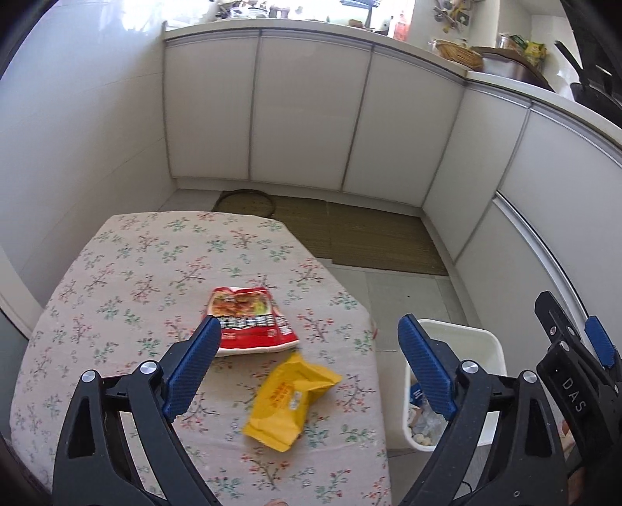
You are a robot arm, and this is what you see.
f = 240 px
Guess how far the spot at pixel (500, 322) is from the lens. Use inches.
19.3 inches
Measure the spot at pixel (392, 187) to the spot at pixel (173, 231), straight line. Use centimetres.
88.5 centimetres
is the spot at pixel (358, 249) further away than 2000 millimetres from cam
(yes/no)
No
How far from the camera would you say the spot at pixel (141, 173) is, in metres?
0.718 metres
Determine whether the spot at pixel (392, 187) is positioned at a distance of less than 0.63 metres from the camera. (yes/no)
No
